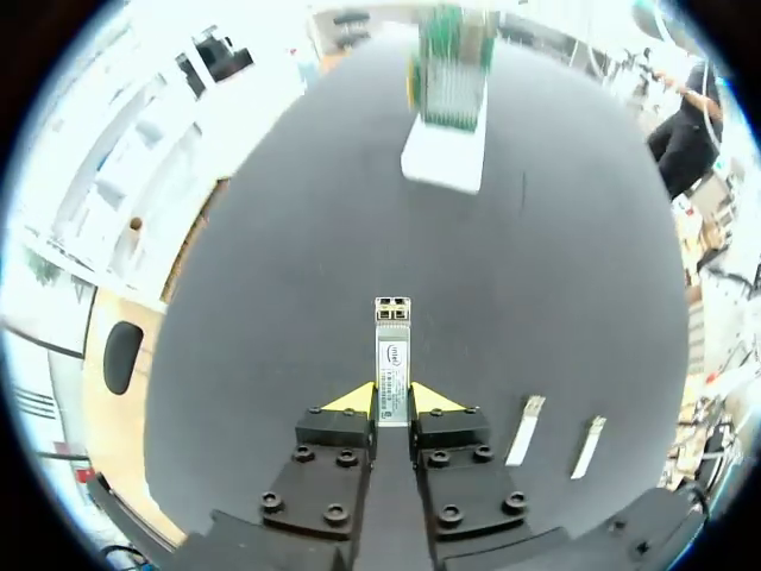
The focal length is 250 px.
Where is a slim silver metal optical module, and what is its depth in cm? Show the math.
Location: (392, 309)
Edges: (376, 362), (409, 362)
Apparent span = 409 - 376 = 33 px
Physical span: about 1.5 cm
Depth = focal length * physical span / apparent span = 250 * 1.5 / 33 = 11.4 cm
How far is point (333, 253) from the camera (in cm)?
21.0
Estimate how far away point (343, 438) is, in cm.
6.9
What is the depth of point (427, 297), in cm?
19.4
